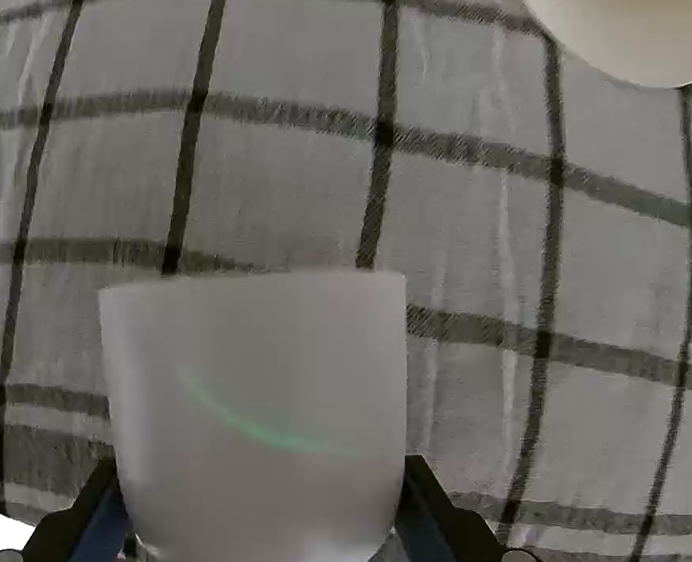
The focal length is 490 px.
From the camera's viewpoint, is point (204, 56) closer in than the white cup @ (253, 428)? True or false? -> false
How far is point (29, 261) from me, looking through this camera? Use centimeters. Leave out the unit. -> 14.7
Please report the distance between the lens and point (223, 146). Use centimeters. Leave out the unit. -> 14.8
What's the camera depth reading for point (626, 340)? Use centimeters. Leave out the unit. -> 14.1
From the camera's point of view, how much farther is point (226, 107) than point (152, 514)? Use centimeters. Leave out the unit. -> 6.5
how far is it the checked cloth @ (332, 173) to the white cup @ (253, 428)
Use centimeters. Leave out the unit. -> 8.8
How far is the checked cloth @ (332, 173) from where the picture was taken? Use centimeters. Leave out the unit. -> 14.6
